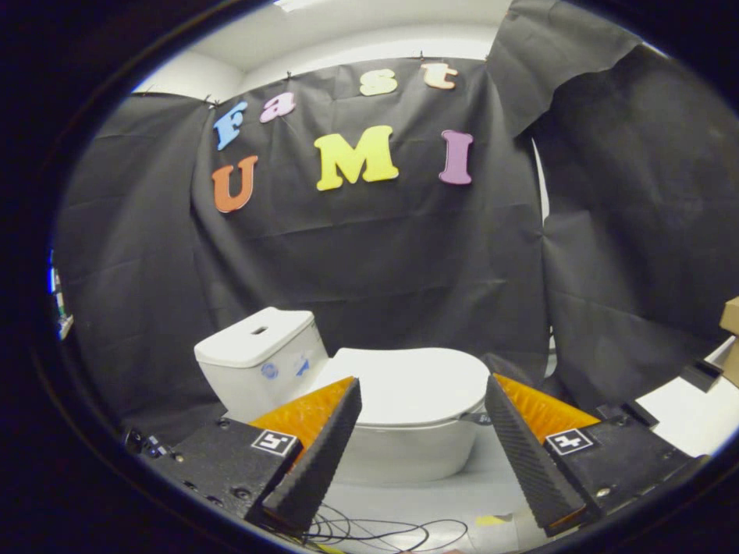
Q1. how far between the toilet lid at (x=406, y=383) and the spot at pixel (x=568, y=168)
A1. Straight line: 930 millimeters.

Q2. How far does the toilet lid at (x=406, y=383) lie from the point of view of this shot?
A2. It's roughly 544 millimeters from the lens.

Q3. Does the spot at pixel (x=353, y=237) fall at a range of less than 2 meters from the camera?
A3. Yes

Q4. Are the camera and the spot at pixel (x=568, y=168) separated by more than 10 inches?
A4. Yes

